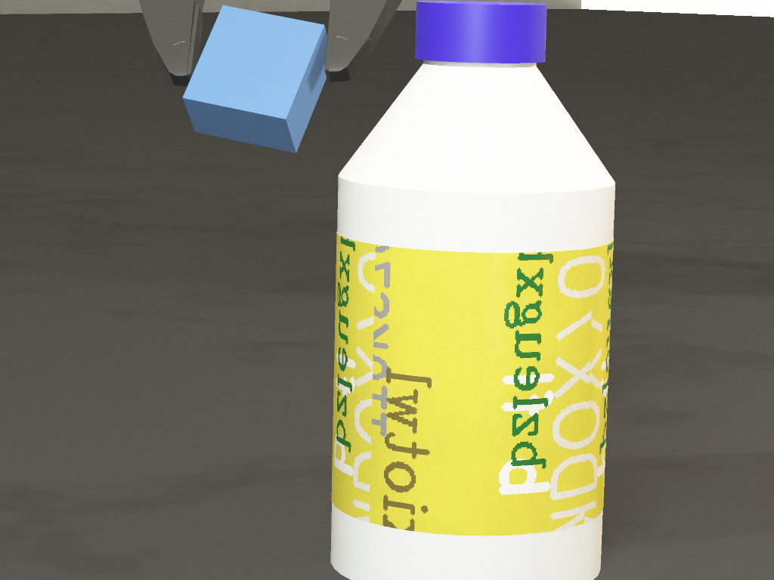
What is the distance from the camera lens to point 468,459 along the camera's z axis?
0.500 m

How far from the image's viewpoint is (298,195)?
132.1 cm

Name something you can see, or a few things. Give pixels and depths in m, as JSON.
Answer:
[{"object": "bottle", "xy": [472, 318], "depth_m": 0.495}]

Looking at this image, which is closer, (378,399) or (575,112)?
(378,399)

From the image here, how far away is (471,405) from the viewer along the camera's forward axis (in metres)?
0.498

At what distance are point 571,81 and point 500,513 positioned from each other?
2094 mm

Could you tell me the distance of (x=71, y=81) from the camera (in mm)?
2353

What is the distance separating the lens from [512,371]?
49.8 cm

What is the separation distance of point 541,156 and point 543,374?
48 mm

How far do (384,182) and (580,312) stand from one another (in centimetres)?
5.3

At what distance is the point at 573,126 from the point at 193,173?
0.940 m

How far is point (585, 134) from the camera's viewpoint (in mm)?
1827

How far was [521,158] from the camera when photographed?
1.630 ft

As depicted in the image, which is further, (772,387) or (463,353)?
(772,387)

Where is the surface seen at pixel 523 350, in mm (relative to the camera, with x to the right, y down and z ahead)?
(30, 13, 498)

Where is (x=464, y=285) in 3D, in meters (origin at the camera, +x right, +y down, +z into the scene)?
(0.017, -0.001, 0.494)

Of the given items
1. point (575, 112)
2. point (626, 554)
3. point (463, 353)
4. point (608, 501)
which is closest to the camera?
point (463, 353)

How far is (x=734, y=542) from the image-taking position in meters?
0.561
